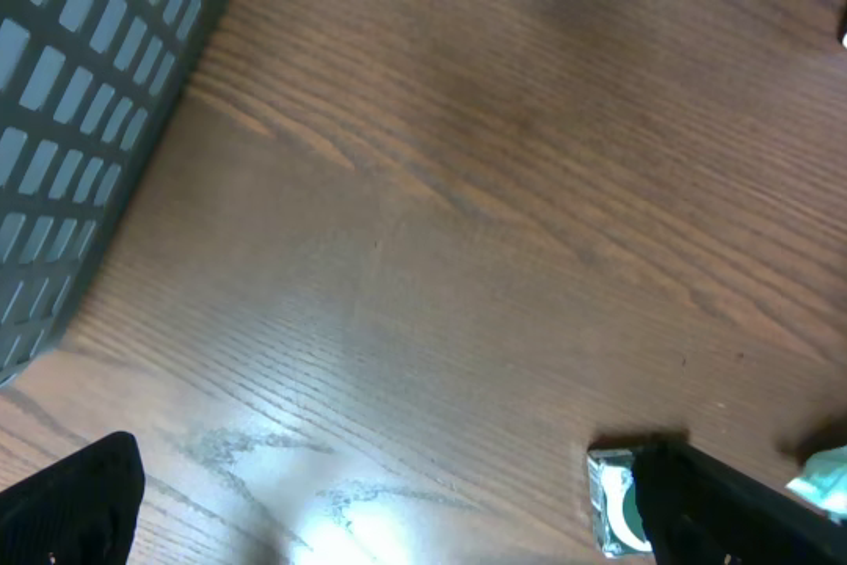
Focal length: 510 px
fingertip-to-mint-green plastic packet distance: 37 centimetres.
